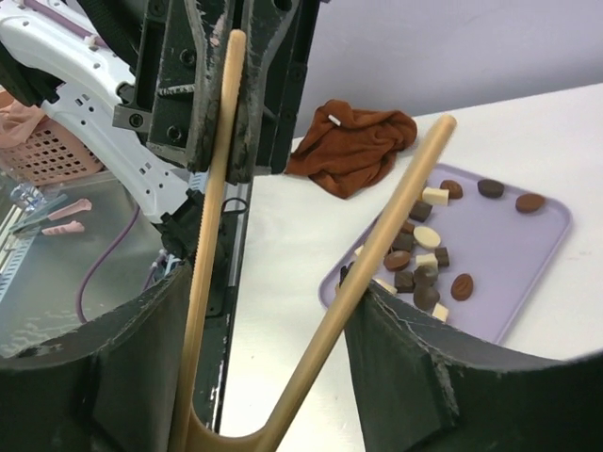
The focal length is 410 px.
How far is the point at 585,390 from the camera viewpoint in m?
0.041

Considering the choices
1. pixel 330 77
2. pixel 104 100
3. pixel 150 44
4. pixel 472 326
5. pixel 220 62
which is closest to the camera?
pixel 220 62

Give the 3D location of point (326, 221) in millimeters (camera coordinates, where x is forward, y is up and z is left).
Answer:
(653, 7, -38)

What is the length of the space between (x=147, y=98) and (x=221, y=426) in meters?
0.436

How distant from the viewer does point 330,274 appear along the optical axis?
1.920ft

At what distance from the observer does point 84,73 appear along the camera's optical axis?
1.099 feet

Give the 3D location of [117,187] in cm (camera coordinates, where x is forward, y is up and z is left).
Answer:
(83.3, 8.1, 39.1)

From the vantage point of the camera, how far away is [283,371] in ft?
1.693

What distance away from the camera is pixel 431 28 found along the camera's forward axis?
2.212ft

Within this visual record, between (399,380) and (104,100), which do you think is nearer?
(399,380)

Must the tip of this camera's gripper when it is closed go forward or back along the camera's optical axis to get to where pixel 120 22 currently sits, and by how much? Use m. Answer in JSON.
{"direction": "forward", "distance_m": 0.085}

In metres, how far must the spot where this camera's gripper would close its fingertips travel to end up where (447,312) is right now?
0.403

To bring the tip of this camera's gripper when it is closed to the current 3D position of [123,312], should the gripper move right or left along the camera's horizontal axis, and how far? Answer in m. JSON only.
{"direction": "left", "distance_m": 0.030}

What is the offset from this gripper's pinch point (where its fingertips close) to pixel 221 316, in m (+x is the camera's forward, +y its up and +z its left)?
(0.432, -0.114, 0.102)

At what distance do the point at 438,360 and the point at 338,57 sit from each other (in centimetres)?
71.8

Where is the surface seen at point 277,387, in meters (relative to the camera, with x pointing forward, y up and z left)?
(0.505, -0.201, 0.031)

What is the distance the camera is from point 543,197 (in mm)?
575

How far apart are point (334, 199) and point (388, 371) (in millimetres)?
593

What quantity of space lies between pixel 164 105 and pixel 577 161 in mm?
649

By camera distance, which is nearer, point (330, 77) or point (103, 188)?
point (330, 77)

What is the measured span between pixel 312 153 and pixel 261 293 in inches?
10.53

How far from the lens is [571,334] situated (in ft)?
1.554

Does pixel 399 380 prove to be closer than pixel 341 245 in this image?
Yes

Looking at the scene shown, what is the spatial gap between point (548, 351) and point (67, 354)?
0.520 m

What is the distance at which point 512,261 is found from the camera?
1.776ft

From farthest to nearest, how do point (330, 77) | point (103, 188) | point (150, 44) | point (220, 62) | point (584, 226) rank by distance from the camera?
point (103, 188) → point (330, 77) → point (584, 226) → point (150, 44) → point (220, 62)

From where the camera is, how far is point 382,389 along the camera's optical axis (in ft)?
0.316
